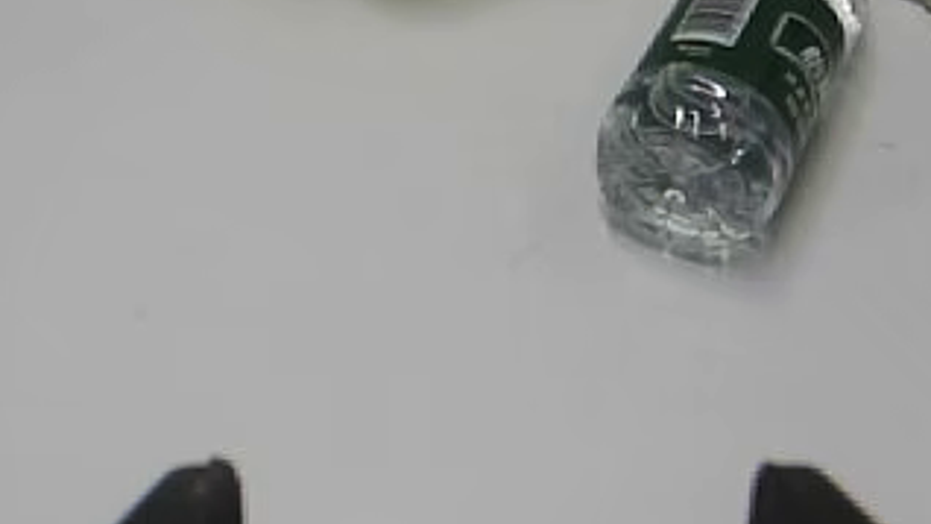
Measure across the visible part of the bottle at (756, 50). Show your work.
True size ≈ 5.6 cm
Edge pixels: (672, 10), (833, 87)
Size in the image = √((833 − 672)² + (87 − 10)²) = 178 px
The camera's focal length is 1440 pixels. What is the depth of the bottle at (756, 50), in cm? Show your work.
Distance from the camera = focal length × true size ÷ size in the image = 1440 × 5.6 ÷ 178 = 45.3 cm
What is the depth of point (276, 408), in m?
0.419
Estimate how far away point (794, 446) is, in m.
0.404
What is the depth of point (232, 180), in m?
0.483
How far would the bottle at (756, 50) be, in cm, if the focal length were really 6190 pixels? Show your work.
Distance from the camera = focal length × true size ÷ size in the image = 6190 × 5.6 ÷ 178 = 194.7 cm
